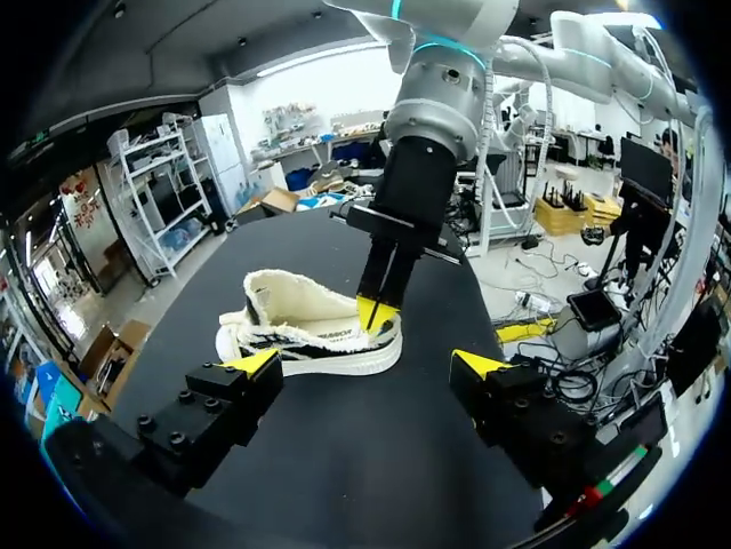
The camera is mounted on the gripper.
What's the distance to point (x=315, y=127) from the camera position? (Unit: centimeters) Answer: 408.5 centimeters.
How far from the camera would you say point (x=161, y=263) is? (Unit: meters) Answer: 2.307 meters.
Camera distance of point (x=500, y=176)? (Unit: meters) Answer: 1.587 meters.
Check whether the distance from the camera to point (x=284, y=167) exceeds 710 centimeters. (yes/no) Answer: No.
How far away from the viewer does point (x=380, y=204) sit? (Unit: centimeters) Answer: 20.3 centimeters.
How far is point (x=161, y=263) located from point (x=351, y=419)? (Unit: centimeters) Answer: 340.2 centimeters.
